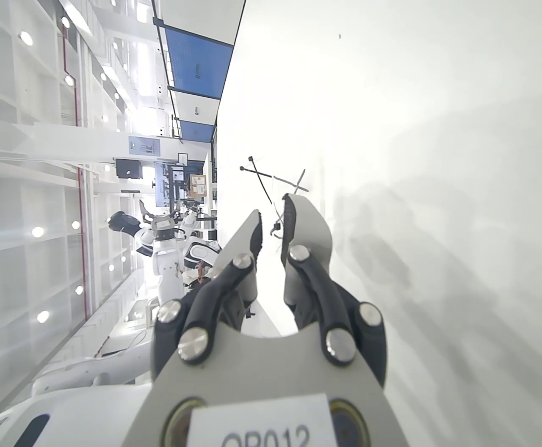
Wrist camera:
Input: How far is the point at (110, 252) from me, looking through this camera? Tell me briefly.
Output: It's 4.464 m away.
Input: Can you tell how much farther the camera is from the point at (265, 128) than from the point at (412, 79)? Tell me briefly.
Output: Something like 0.215 m.
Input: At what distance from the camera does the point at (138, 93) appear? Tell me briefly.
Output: 4.331 m or so.
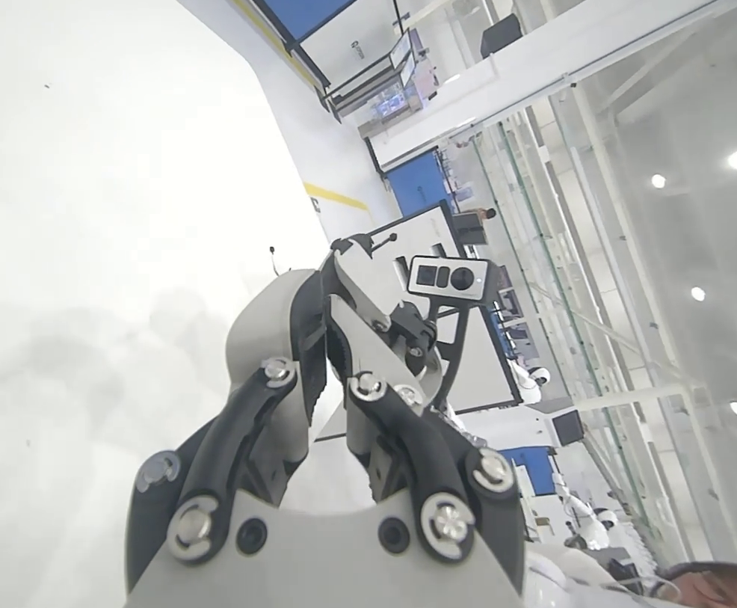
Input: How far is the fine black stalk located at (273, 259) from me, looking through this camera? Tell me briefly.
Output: It's 0.415 m away.
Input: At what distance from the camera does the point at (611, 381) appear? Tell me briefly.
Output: 4.522 m or so.
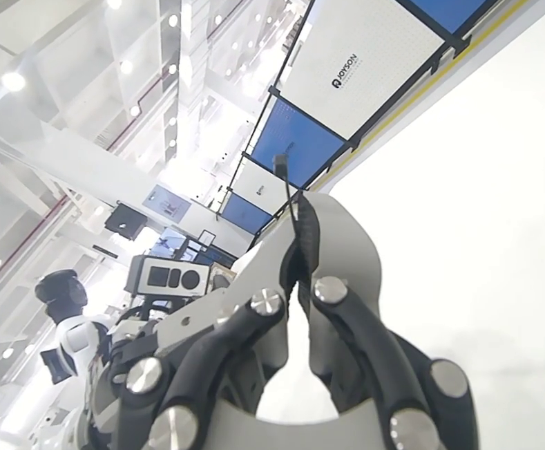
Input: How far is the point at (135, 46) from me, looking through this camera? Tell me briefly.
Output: It's 4.441 m away.
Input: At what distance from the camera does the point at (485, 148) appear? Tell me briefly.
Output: 0.280 m or so.
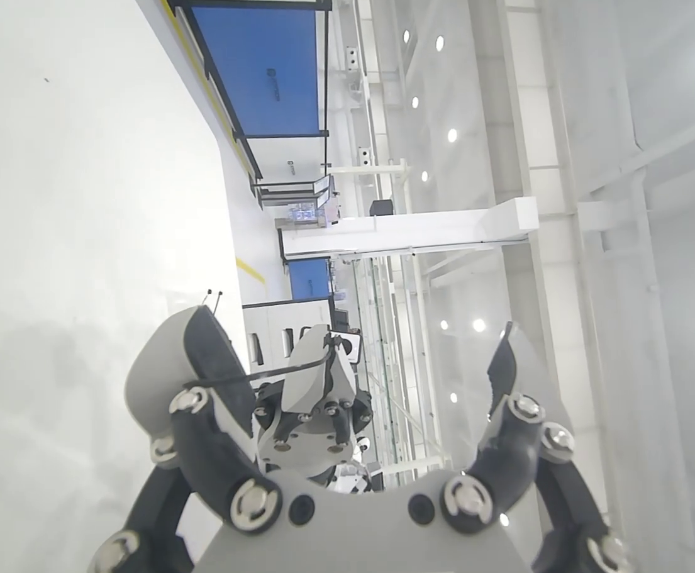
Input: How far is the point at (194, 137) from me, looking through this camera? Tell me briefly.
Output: It's 0.497 m away.
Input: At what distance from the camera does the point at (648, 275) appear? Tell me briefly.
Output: 2.350 m or so.
